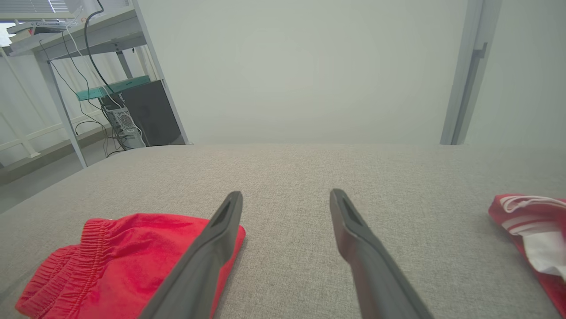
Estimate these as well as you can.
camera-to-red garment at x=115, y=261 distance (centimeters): 19
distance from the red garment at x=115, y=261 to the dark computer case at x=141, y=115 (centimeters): 127
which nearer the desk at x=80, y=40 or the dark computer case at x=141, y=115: desk
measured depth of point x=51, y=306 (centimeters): 17
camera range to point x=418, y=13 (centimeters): 53
